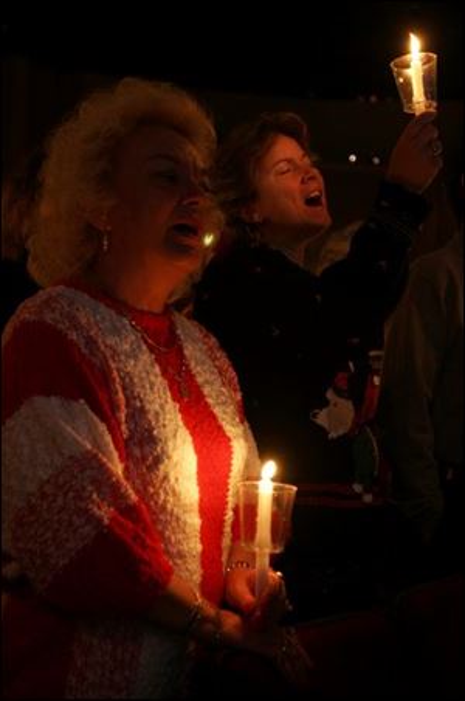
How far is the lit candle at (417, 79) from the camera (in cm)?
288.3
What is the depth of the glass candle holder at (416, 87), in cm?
290.2
